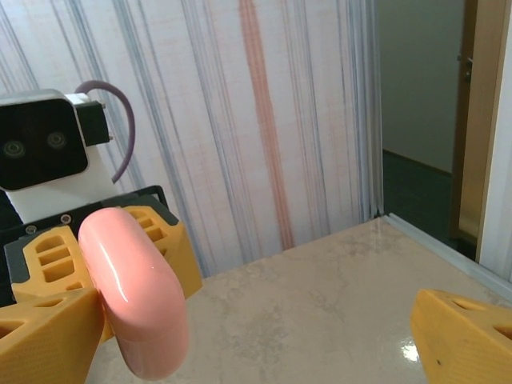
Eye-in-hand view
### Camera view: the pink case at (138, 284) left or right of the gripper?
left

